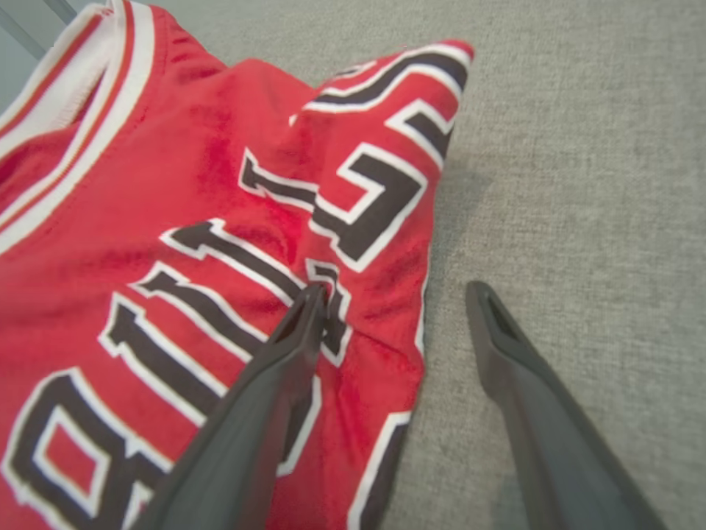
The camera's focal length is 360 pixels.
Looking through the camera, point (671,210) is about 0.084 m away.
The distance from the camera to point (308,327) is 0.090 m.
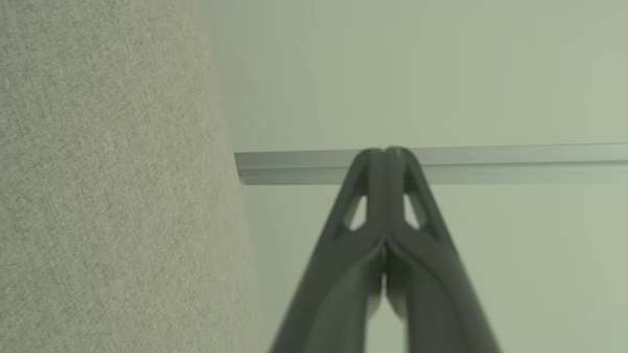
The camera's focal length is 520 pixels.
Looking through the camera, point (196,17) is about 0.374 m away.
The distance from the camera to point (53,100) is 0.228 m.
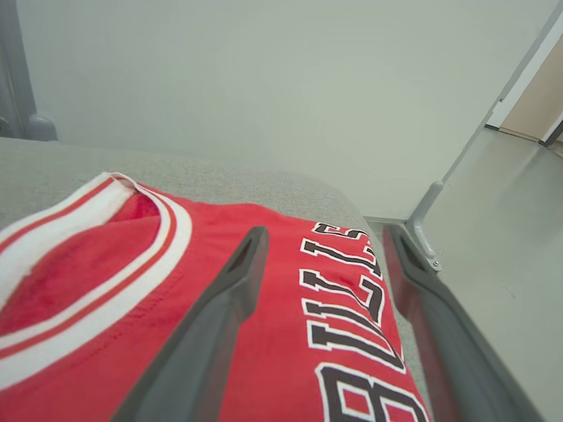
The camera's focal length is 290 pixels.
Looking through the camera, point (112,380) is about 0.108 m away.
The distance from the camera to point (311,283) is 0.158 m.
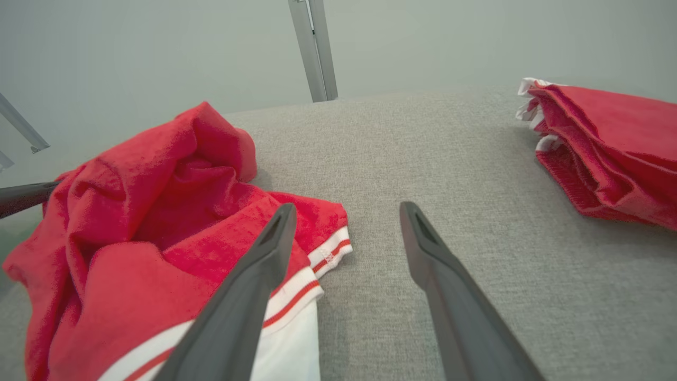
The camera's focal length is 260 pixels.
Looking through the camera, point (105,120) is about 0.802 m away.
The distance from the camera to point (494,36) is 0.570 m.
